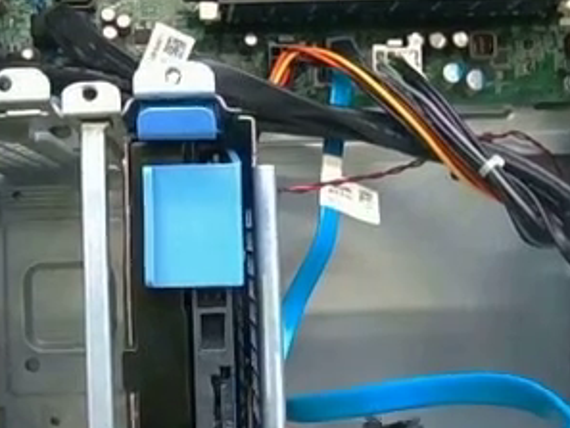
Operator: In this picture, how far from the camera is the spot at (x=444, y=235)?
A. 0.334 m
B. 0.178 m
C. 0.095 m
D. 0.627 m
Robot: A
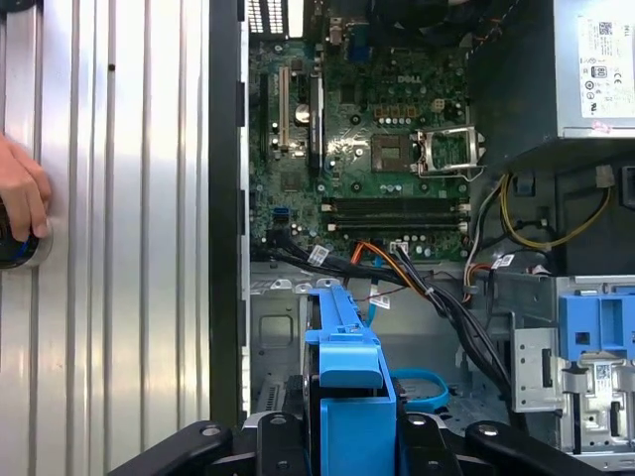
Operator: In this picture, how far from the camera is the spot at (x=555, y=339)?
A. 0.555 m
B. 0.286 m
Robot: B
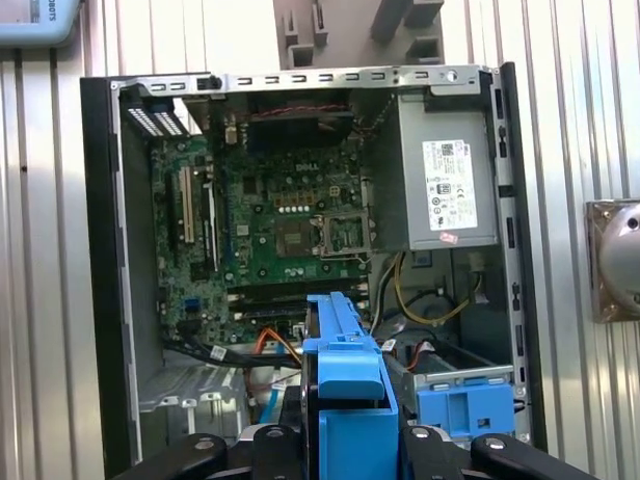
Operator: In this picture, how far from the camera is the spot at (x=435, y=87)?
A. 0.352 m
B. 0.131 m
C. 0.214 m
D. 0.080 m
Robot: A
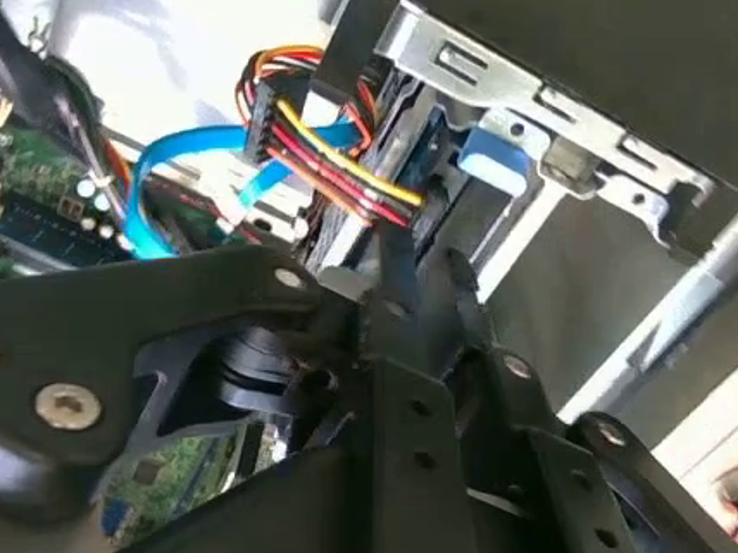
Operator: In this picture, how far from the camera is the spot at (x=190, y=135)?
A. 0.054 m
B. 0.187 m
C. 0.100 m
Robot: B
